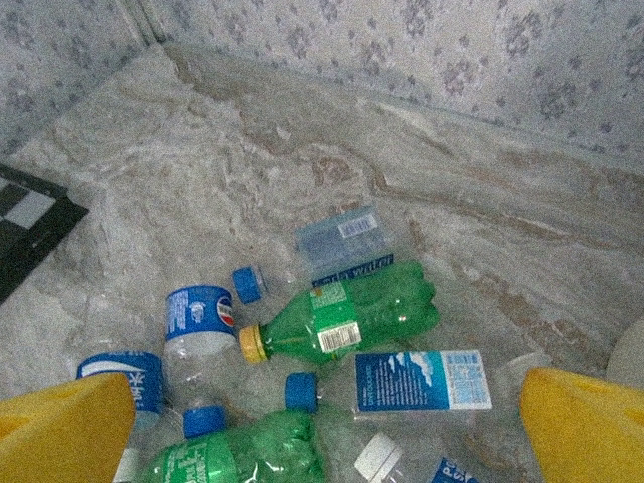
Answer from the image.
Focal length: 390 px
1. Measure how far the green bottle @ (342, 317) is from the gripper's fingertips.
Approximately 21 centimetres.
